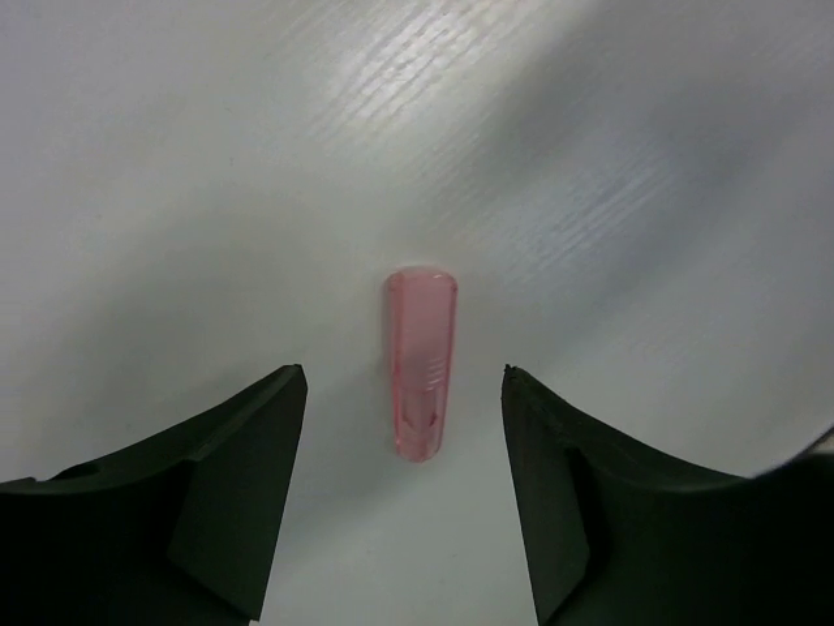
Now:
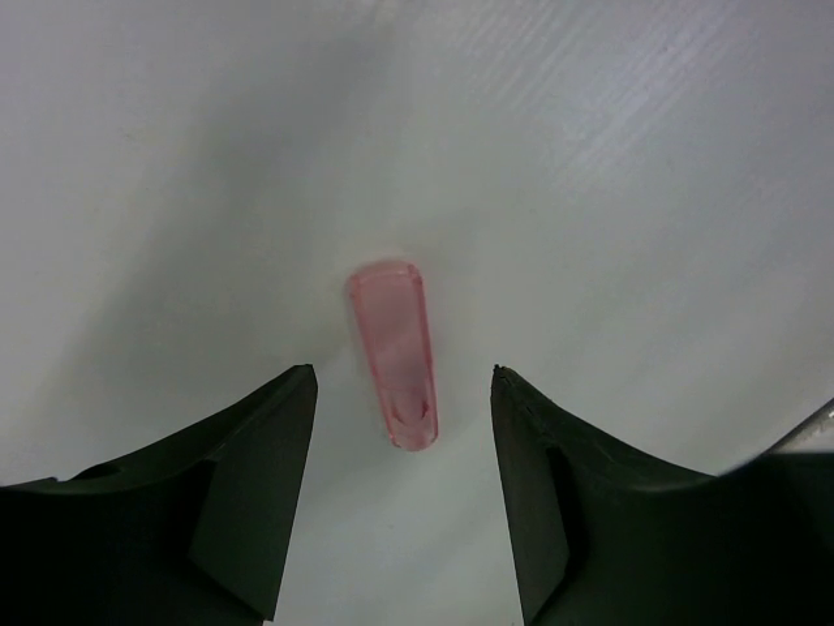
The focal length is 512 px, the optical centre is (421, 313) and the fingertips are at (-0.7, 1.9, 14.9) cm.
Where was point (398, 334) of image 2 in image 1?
[425, 337]
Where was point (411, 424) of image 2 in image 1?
[419, 431]
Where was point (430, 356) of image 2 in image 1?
[450, 364]
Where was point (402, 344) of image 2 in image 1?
[427, 348]
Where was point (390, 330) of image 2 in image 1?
[418, 333]
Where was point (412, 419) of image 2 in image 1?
[421, 425]
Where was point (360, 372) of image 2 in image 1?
[378, 373]
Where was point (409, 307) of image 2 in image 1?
[441, 312]
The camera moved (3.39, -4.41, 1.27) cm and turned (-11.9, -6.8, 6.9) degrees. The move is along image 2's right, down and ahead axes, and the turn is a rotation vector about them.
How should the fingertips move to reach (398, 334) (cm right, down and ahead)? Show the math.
In image 1: (425, 337)
Lens distortion: small
With the camera's turn undone = (425, 337) rotated by (11.9, 6.8, -6.9) degrees = (483, 225)
Parallax in y = 225 - 334 = -109 px
Pixels from centre = 225 - 313 = -88 px
Depth = (focal length * move down - pixels from centre * move ahead) / parallax = (512 * (-4.41) - (-88) * 1.27) / (-109) = (-2257.92 - (-111.76)) / (-109) = -2146.16 / (-109) = 19.7 cm
Right of the camera = (x - centre x) * depth / focal length = (398 - 421) * 19.7 / 512 = -0.9 cm
Down from the camera = (y - centre y) * depth / focal length = (334 - 313) * 19.7 / 512 = 0.8 cm
From the fingertips = (right, down, depth) - fingertips = (-0.9, 0.8, 19.7) - (-0.7, 1.9, 14.9) = (-0.2, -1.1, 4.8) cm
Between the fingers? no
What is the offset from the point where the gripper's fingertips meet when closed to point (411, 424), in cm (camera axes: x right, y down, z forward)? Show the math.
In image 1: (419, 431)
Lens distortion: small
With the camera's turn undone = (419, 431) rotated by (11.9, 6.8, -6.9) degrees = (487, 319)
Parallax in y = 319 - 424 = -105 px
Pixels from centre = 319 - 313 = 6 px
Depth = (focal length * move down - pixels from centre * move ahead) / parallax = (512 * (-4.41) - 6 * 1.27) / (-105) = (-2257.92 - 7.62) / (-105) = -2265.54 / (-105) = 21.6 cm
Right of the camera = (x - centre x) * depth / focal length = (411 - 421) * 21.6 / 512 = -0.4 cm
Down from the camera = (y - centre y) * depth / focal length = (424 - 313) * 21.6 / 512 = 4.7 cm
From the fingertips = (right, down, depth) - fingertips = (-0.4, 4.7, 21.6) - (-0.7, 1.9, 14.9) = (0.3, 2.8, 6.7) cm
Between the fingers? no
